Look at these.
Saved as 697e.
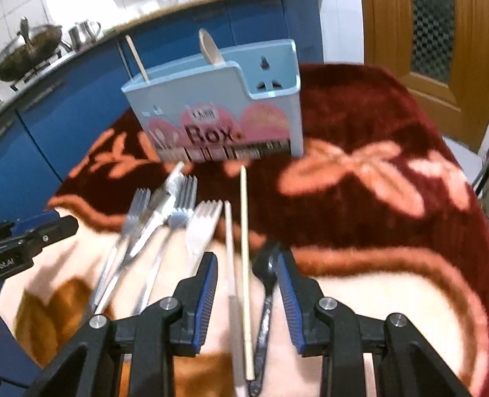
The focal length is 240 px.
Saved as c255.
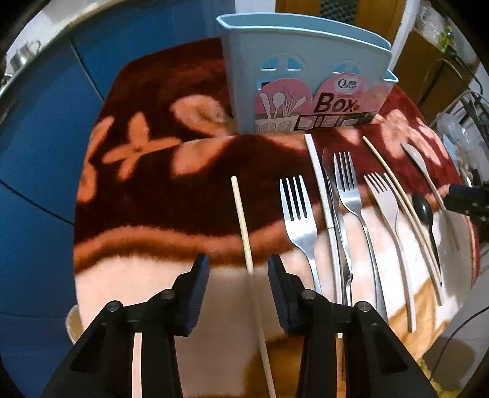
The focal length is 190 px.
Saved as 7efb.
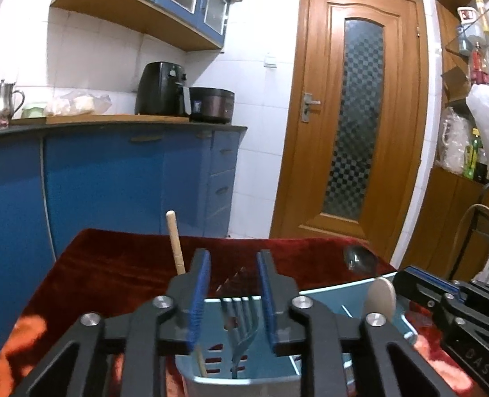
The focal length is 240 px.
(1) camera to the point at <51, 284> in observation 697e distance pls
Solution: 19.4cm
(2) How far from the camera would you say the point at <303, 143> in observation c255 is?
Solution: 16.5cm
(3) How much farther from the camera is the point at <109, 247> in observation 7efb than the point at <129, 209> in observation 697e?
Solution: 9.7cm
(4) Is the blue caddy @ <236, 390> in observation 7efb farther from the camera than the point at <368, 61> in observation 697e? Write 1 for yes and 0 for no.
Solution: 0
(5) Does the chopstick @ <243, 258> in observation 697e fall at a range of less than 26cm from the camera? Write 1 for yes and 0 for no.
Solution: 1
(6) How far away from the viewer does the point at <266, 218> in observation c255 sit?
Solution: 14.2cm
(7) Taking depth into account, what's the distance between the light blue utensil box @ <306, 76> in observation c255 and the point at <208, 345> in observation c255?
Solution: 21.6cm
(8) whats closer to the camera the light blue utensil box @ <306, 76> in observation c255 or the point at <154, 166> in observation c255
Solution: The light blue utensil box @ <306, 76> in observation c255
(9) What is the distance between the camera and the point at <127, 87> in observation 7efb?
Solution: 112.1cm
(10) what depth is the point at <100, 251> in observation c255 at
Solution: 13.6cm
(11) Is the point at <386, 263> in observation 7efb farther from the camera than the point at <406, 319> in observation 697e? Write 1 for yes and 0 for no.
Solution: 1
